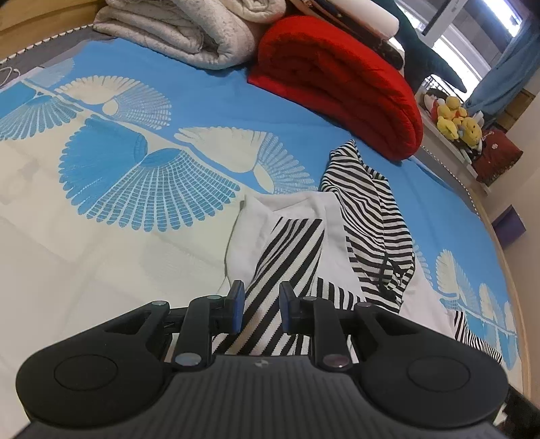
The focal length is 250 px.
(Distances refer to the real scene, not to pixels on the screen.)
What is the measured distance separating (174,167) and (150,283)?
17.0 centimetres

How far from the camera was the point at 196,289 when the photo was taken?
249 mm

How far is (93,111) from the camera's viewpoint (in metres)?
0.317

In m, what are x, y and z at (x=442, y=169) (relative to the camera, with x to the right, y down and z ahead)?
(0.972, -0.314, 1.090)

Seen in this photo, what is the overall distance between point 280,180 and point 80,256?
31.5 cm

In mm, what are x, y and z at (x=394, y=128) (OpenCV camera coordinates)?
(385, -292, 630)

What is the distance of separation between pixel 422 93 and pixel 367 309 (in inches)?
83.53

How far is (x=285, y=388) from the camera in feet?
0.164

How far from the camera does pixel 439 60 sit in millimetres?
558

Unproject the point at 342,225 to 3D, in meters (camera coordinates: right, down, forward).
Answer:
(0.118, -0.003, 0.368)

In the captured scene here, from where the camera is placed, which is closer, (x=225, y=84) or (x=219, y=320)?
(x=219, y=320)

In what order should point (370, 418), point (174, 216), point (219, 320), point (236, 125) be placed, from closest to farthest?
point (370, 418)
point (219, 320)
point (174, 216)
point (236, 125)

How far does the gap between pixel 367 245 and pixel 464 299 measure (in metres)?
0.417

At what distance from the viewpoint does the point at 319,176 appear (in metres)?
0.470

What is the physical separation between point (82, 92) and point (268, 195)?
16.00 inches

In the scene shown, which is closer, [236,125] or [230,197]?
[230,197]

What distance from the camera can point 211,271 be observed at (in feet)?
0.882

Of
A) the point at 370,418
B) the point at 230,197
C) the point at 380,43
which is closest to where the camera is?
the point at 370,418

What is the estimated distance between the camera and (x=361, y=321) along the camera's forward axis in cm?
8.2

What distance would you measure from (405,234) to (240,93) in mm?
491

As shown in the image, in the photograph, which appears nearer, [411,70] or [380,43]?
[380,43]

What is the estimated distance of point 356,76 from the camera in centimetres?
54.0

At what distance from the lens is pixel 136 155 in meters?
0.308
